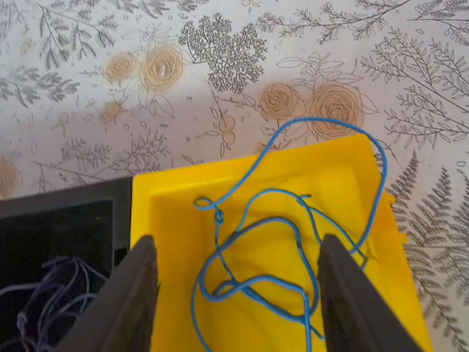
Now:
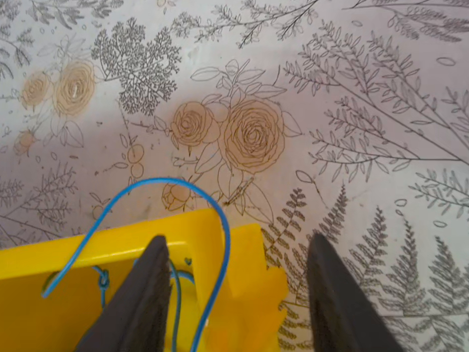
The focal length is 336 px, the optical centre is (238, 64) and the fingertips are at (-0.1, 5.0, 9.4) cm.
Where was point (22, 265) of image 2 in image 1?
[198, 179]
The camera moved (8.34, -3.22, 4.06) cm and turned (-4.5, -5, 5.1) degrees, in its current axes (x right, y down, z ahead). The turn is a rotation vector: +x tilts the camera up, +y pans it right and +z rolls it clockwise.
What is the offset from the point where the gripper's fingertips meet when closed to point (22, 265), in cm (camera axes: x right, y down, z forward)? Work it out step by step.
In image 1: (198, 179)
Lens distortion: small
With the camera's turn undone = (198, 179) rotated by (4.5, 5, -5.1) degrees = (237, 151)
Disparity in x = 237 − 22 = 215 px
Pixels from centre = 237 − 238 = -1 px
Depth = (focal length × move right − pixels from centre × move ahead) ÷ disparity = (336 × 8.34 − (-1) × 4.06) ÷ 215 = (2802.24 − (-4.06)) ÷ 215 = 2806.3 ÷ 215 = 13.1 cm
Right of the camera ≈ -8.5 cm
Down from the camera ≈ 7.4 cm
From the fingertips = (right, down, depth) − fingertips = (-8.5, 7.4, 13.1) − (-0.1, 5.0, 9.4) = (-8.4, 2.4, 3.7) cm
If I closed now, would that point be between the fingertips? no
